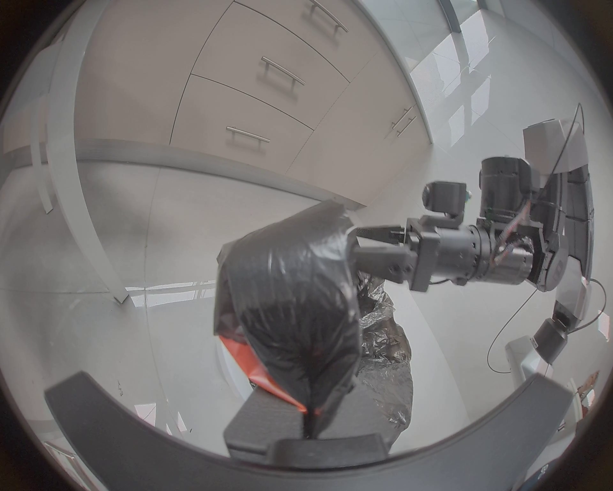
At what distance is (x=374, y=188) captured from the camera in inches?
41.56

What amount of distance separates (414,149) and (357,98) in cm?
62.8

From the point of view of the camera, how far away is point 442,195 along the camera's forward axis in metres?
0.12

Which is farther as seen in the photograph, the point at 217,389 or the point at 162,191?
the point at 162,191

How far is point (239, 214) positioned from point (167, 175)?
0.30 metres

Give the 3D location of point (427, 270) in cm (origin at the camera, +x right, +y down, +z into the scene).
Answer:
(9.4, 1.8, 11.0)

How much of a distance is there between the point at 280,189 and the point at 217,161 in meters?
0.35

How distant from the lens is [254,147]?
51.8 centimetres

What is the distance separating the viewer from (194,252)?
367 millimetres

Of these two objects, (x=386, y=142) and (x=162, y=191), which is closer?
(x=162, y=191)

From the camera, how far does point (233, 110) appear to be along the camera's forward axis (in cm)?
37.8

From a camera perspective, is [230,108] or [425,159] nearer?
[230,108]

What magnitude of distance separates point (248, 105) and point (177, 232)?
41.9 cm

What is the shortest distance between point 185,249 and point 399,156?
1.16 meters

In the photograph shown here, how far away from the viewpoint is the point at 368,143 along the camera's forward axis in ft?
2.28

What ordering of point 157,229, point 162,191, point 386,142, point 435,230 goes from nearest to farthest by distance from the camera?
point 435,230 < point 157,229 < point 162,191 < point 386,142

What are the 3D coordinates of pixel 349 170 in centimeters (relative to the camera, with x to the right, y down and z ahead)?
(22.6, -40.3, 81.6)

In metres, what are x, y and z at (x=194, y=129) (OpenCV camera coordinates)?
(-0.336, -0.351, 0.368)

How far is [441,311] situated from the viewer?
2.696ft

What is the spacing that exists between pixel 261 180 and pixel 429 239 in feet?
2.45

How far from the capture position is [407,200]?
99.7 centimetres

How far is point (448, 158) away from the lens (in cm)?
76.9

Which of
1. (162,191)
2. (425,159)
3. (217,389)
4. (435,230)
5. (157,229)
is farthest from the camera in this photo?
(425,159)
